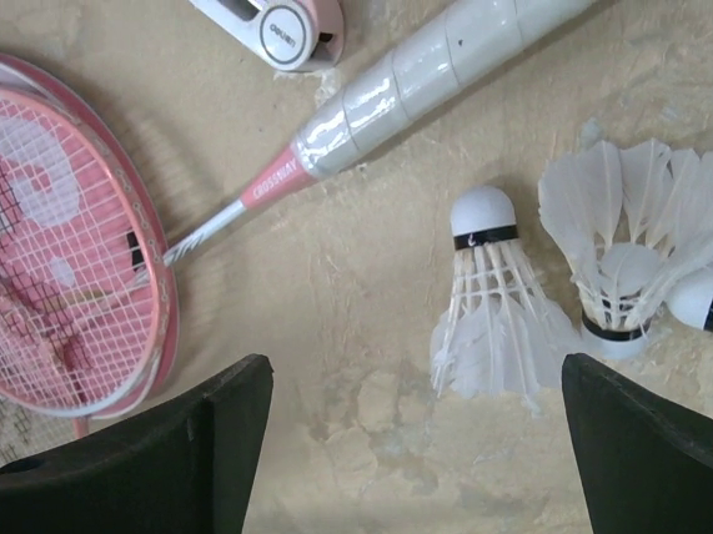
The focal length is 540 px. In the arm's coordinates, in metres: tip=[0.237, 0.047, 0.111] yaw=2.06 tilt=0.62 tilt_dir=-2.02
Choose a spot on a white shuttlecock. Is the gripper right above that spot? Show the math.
White shuttlecock: pixel (638, 202)
Spot straight below the gripper: (492, 278)
Error right in the picture ≈ 0.048 m
Error up in the picture ≈ 0.031 m
Picture right, in the arm's axes = (cos(yaw), sin(yaw)) = (cos(2.06), sin(2.06)) = (-0.470, 0.883)
Picture up, in the arm's axes = (-sin(yaw), cos(yaw)) = (-0.883, -0.470)
Move = error right × picture right + error up × picture up = 0.048 × (-0.470, 0.883) + 0.031 × (-0.883, -0.470) = (-0.050, 0.028) m
New position = tip + move = (0.237, 0.047) + (-0.050, 0.028) = (0.187, 0.075) m
Length of the move = √((-0.050)² + 0.028²) = 0.057 m
Lined up (within 0.02 m)? 0.057 ≥ 0.02, so no
